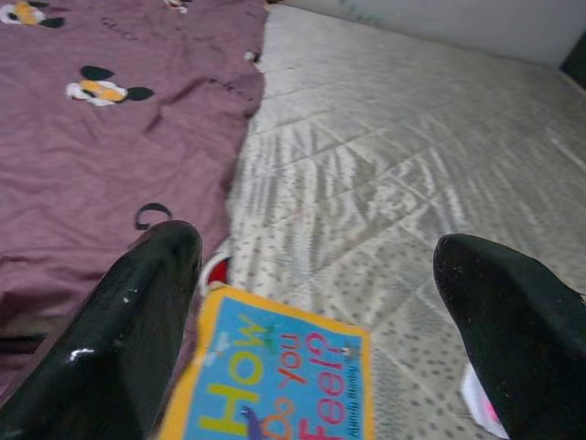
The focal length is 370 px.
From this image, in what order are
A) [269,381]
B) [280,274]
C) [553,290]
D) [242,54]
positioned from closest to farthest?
[553,290], [269,381], [280,274], [242,54]

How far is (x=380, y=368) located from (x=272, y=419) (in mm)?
138

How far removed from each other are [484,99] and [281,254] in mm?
851

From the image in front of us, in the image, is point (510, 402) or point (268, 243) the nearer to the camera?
point (510, 402)

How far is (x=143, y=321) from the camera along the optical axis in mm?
65

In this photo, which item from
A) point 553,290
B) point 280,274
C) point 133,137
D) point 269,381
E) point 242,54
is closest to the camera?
point 553,290

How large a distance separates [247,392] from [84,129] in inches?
17.54

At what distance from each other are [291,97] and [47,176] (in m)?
0.49

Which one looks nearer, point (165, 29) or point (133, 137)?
point (133, 137)

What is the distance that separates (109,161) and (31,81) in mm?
254

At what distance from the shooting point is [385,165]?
0.68 metres

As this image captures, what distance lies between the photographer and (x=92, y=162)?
0.49 meters

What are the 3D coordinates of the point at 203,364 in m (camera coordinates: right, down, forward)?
(-0.082, 0.127, 0.330)

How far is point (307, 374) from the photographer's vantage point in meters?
0.36

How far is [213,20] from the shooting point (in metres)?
0.93

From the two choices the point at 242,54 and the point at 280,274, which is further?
the point at 242,54

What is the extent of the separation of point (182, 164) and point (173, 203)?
0.07 m

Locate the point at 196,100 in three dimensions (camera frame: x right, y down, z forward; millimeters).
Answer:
(-177, -215, 657)

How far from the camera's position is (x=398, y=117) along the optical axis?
828 mm

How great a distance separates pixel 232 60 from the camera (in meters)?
0.79

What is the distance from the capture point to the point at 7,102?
55.4 cm

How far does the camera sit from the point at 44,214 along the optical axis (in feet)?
1.38

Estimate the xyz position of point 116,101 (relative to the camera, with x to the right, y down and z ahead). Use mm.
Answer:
(-299, -200, 614)
